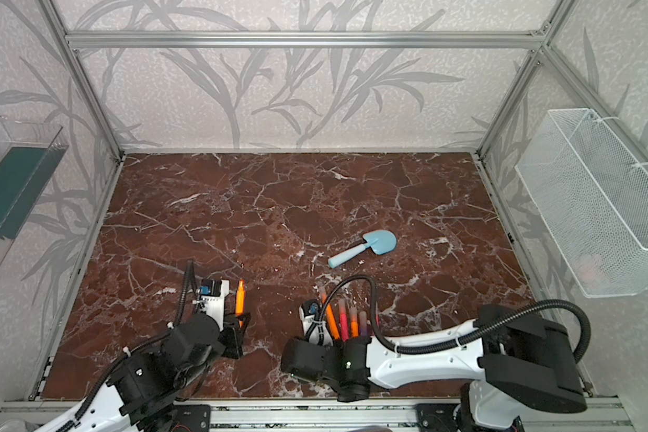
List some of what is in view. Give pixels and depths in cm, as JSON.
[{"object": "aluminium cage frame", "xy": [313, 413], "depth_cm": 78.1}]
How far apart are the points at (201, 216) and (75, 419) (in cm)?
60.9
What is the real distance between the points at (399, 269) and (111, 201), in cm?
82.6
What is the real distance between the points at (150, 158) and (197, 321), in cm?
74.4
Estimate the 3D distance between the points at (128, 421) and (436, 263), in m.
0.77
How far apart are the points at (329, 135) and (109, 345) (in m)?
0.84
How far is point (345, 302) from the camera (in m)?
0.92
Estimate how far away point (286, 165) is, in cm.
120.7
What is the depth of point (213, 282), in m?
0.70
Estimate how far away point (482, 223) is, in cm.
107.2
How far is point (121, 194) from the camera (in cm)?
113.3
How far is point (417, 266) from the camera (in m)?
0.99
